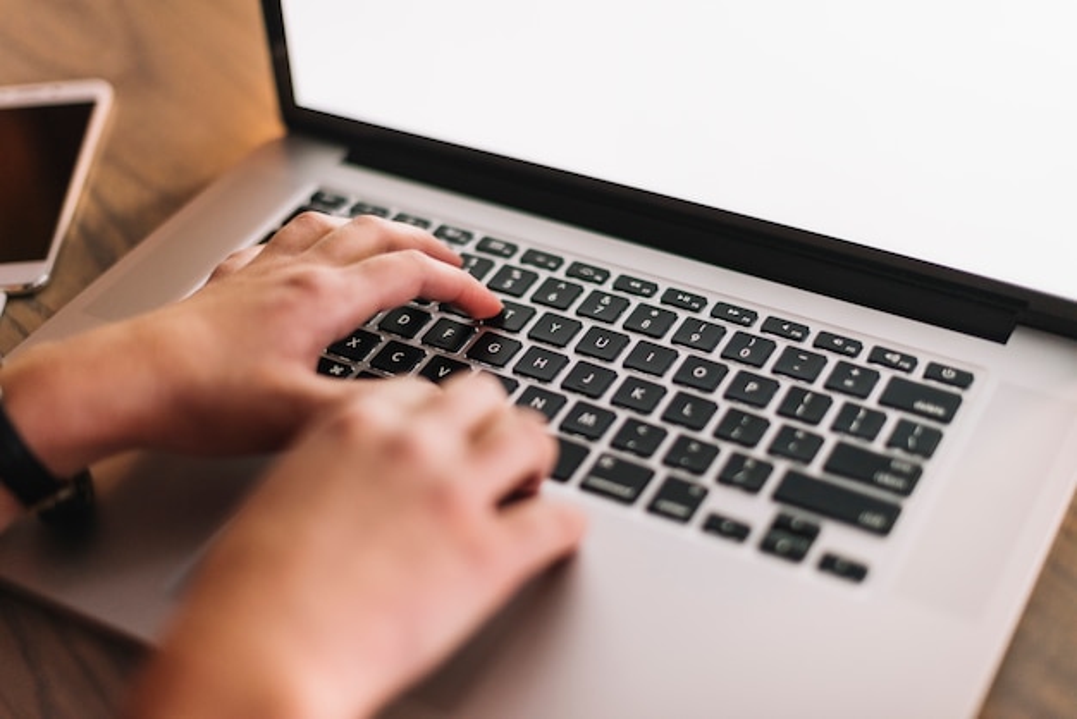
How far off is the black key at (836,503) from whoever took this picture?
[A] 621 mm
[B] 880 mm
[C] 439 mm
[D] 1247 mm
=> [A]
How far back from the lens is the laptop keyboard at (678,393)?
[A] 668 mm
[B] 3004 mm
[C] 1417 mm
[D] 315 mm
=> [A]
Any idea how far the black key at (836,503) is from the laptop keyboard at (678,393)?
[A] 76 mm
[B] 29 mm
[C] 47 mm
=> [A]
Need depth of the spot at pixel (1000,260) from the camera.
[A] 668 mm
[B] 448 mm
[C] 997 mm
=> [A]
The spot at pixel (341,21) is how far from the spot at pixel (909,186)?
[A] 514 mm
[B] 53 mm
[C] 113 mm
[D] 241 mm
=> [D]
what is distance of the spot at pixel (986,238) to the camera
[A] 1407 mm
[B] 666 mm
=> [B]
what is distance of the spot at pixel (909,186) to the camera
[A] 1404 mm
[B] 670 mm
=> [B]
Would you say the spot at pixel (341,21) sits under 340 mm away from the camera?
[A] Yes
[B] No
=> [B]
